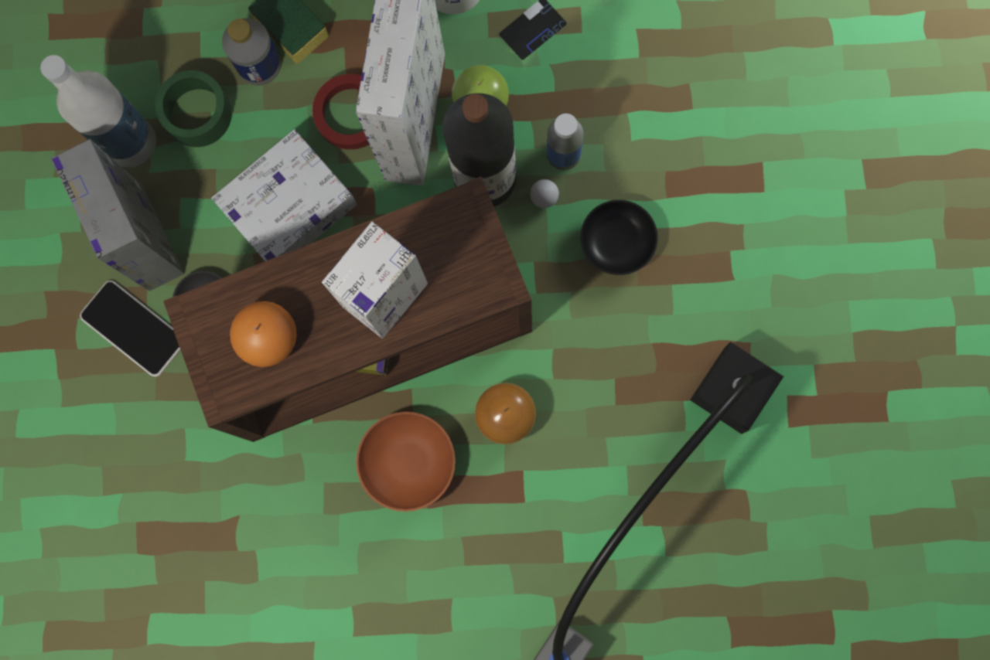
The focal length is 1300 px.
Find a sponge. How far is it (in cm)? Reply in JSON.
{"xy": [290, 25], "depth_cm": 184.1}
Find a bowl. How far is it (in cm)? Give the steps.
Pixel: (619, 237)
Edges: (580, 237), (657, 237)
Apparent span = 657 - 580 = 77 px
Actual span ≈ 10.7 cm
Depth = focal length × actual span / apparent span = 1300 × 10.7 / 77 = 180.6 cm
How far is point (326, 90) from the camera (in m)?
1.842
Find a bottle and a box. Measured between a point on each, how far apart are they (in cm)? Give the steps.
Bottle: pixel (100, 113), depth ≈ 166.6 cm
Box: pixel (285, 199), depth ≈ 178.6 cm
Gap in the image plane ≈ 23.8 cm
Depth gap = 178.6 - 166.6 = 12.0 cm
Straight-line distance = √(gap in the image plane² + depth gap²) = √(23.8² + 12.0²) = 26.7 cm
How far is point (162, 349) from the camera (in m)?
1.806
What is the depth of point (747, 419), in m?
1.709
